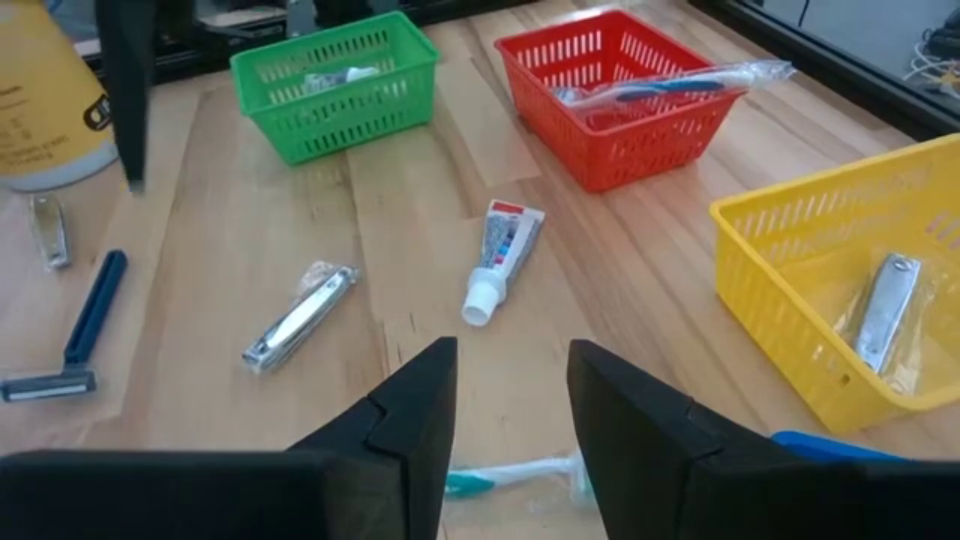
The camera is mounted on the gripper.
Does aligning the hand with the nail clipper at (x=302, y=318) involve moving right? No.
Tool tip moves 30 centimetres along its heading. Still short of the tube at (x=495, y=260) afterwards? No.
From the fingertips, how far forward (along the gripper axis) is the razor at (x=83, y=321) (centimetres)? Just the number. 16.2
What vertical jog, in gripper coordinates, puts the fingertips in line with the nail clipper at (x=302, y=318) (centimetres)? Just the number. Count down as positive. 6.3
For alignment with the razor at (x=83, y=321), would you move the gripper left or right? left
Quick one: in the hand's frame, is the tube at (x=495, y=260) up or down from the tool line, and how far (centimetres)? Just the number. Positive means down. 3.3
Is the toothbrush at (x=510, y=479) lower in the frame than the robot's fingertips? Yes.
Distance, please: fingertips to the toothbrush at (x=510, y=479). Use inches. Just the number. 4.6
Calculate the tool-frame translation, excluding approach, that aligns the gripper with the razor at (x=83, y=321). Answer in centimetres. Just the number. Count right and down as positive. [-24.5, 7.2]
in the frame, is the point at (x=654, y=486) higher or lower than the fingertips Lower.
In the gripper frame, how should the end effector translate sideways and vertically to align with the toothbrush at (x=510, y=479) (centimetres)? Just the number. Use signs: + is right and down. [0.4, 9.8]
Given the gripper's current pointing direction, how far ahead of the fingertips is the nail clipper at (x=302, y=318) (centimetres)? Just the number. 14.8
